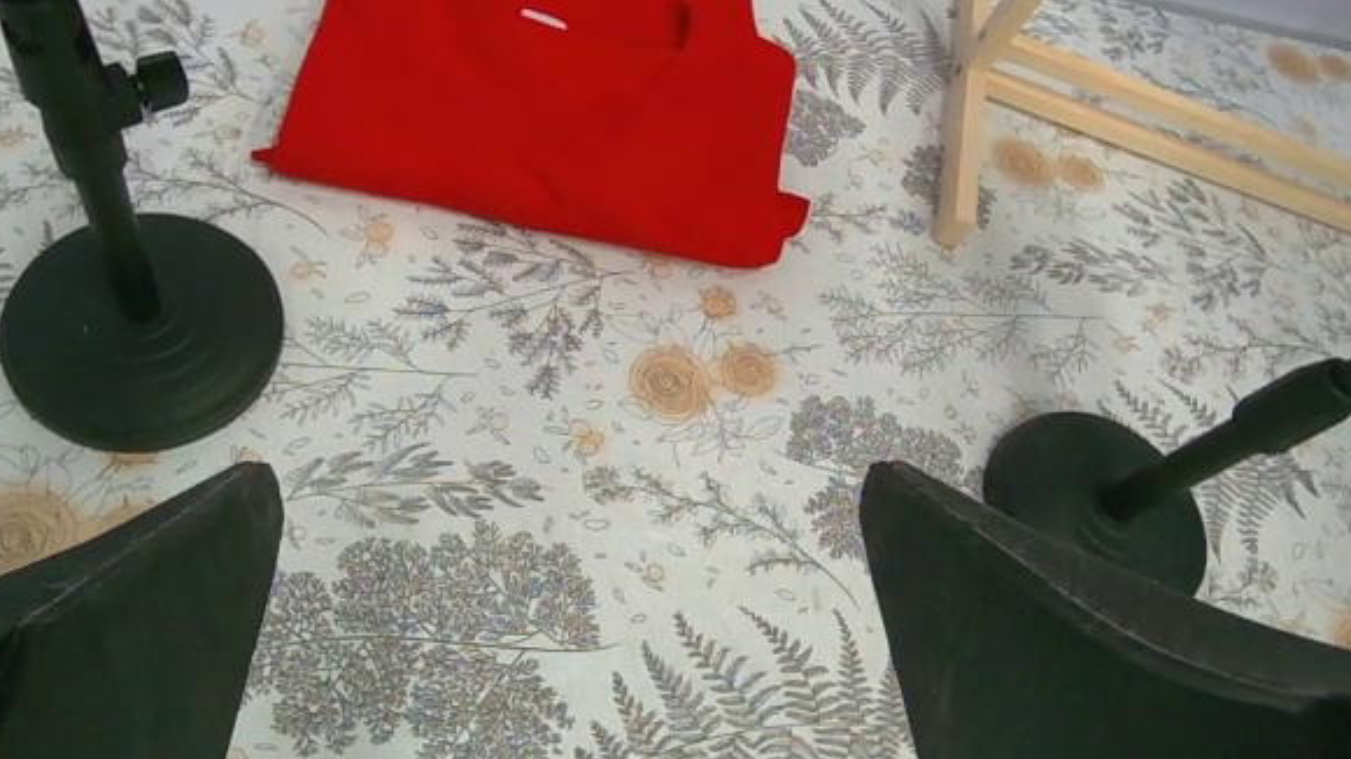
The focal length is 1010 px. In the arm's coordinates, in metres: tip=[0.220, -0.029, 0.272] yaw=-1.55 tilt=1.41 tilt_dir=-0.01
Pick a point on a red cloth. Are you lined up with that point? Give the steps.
Red cloth: at (597, 126)
Going straight down, the gripper lands at: (436, 752)
Error right in the picture ≈ 0.056 m
Error up in the picture ≈ 0.300 m
Picture right, in the arm's axes = (cos(yaw), sin(yaw)) = (cos(-1.55), sin(-1.55)) = (0.021, -1.000)
Picture up, in the arm's axes = (-sin(yaw), cos(yaw)) = (1.000, 0.021)
Move = error right · picture right + error up · picture up = 0.056 · (0.021, -1.000) + 0.300 · (1.000, 0.021) = (0.301, -0.050) m
New position = tip + move = (0.220, -0.029) + (0.301, -0.050) = (0.521, -0.079) m
Distance to move = √(0.301² + (-0.050)²) = 0.305 m
Lined up (within 0.02 m)? 0.305 ≥ 0.02, so no
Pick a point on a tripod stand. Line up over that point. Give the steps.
Tripod stand: at (145, 313)
Going straight down, the gripper lands at: (436, 752)
Error right in the picture ≈ -0.133 m
Error up in the picture ≈ 0.160 m
Picture right, in the arm's axes = (cos(yaw), sin(yaw)) = (cos(-1.55), sin(-1.55)) = (0.021, -1.000)
Picture up, in the arm's axes = (-sin(yaw), cos(yaw)) = (1.000, 0.021)
Move = error right · picture right + error up · picture up = -0.133 · (0.021, -1.000) + 0.160 · (1.000, 0.021) = (0.157, 0.136) m
New position = tip + move = (0.220, -0.029) + (0.157, 0.136) = (0.377, 0.107) m
Distance to move = √(0.157² + 0.136²) = 0.208 m
Lined up before the move (within 0.02 m)? 0.208 ≥ 0.02, so no
